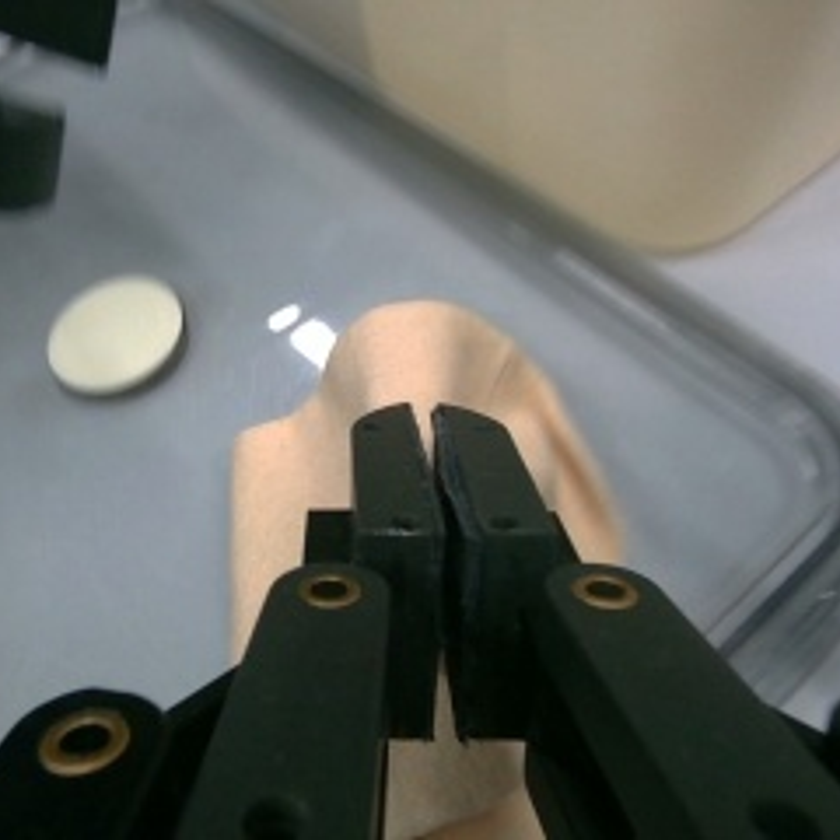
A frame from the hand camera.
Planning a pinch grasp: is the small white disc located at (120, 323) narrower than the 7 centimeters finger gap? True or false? True.
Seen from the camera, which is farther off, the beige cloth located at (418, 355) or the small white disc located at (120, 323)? That would be the small white disc.
